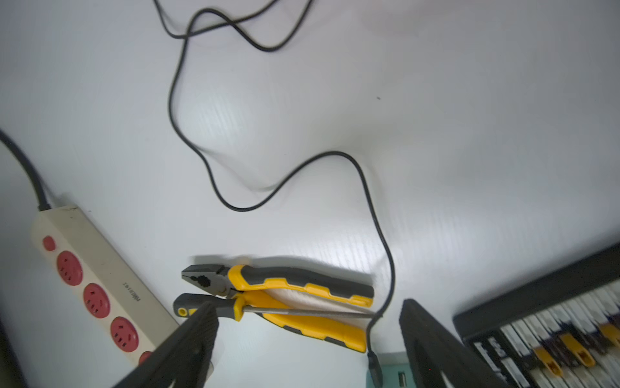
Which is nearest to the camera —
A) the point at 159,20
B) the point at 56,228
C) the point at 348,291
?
the point at 348,291

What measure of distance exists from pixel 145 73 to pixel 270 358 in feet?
0.947

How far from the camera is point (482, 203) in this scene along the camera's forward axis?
0.147 m

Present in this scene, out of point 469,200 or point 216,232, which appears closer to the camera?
point 469,200

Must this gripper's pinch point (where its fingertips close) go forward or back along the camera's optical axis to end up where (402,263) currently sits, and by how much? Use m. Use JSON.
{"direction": "forward", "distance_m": 0.074}

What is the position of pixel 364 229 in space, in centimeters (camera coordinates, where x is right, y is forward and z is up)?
(4.6, 17.4, -2.9)

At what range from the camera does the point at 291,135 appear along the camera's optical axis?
17.9cm

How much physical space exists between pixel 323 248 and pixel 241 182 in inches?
3.62

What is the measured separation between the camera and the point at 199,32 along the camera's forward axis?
187mm

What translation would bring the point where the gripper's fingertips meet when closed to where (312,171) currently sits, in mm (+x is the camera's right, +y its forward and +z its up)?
(3, 83, 65)

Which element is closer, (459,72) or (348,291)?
(459,72)

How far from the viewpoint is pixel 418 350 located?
0.083 meters

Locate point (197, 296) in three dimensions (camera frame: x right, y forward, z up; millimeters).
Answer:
(-102, 200, -91)

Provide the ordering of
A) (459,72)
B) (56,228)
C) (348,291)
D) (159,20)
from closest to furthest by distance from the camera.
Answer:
(459,72), (348,291), (159,20), (56,228)

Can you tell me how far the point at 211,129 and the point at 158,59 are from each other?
8.1 centimetres

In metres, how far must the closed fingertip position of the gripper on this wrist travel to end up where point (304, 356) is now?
0.150

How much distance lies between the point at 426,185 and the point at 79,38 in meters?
0.361

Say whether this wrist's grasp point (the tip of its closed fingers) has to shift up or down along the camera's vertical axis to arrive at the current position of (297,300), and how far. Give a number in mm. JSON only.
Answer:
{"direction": "down", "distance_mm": 45}

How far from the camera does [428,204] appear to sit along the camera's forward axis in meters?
0.158

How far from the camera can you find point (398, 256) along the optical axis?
0.554 ft

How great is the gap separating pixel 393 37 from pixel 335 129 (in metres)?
0.069

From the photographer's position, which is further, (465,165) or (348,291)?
(348,291)

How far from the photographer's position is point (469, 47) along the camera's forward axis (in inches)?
5.47

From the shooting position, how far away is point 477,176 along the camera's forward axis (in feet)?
0.481

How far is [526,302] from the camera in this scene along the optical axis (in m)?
0.138

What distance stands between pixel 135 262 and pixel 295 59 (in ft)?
0.871

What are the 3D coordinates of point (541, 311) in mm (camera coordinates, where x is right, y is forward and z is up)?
(144, 134, -70)
